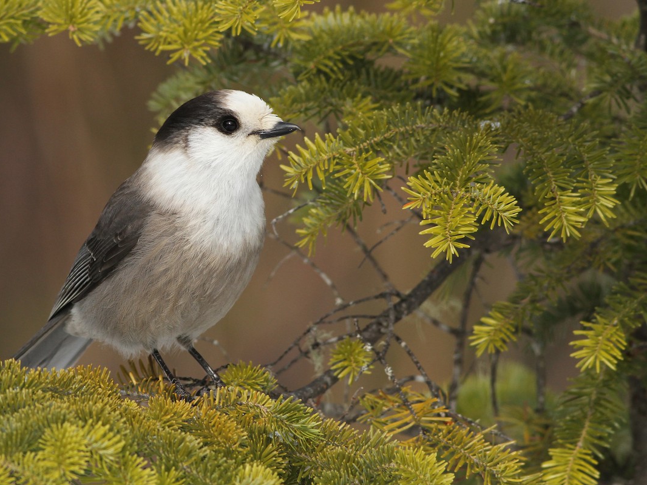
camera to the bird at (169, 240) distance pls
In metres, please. About 0.629 metres
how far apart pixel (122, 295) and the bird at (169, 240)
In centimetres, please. About 5.0 centimetres
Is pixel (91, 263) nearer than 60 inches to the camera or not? Yep
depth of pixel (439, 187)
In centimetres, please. About 50.0 centimetres
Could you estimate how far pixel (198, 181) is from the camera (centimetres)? About 63.9 centimetres
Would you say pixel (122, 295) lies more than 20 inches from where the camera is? Yep
